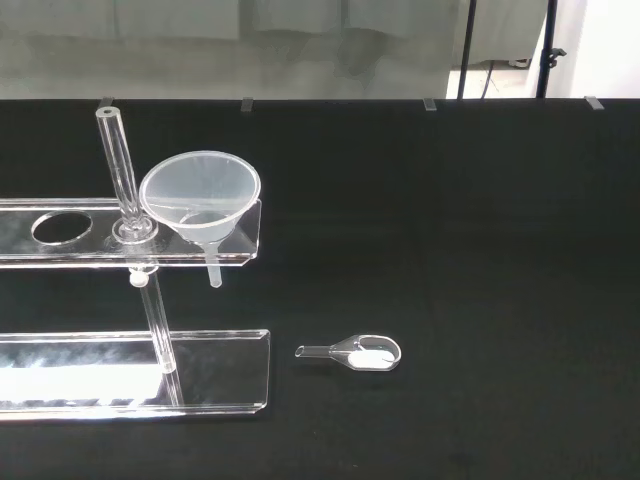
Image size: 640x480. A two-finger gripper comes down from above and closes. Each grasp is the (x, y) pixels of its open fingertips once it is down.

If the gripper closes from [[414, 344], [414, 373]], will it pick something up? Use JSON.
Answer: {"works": false, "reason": "misses"}

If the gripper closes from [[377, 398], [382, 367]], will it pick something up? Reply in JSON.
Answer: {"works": false, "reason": "misses"}

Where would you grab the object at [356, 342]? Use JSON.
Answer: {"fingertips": [[358, 370], [366, 330]]}

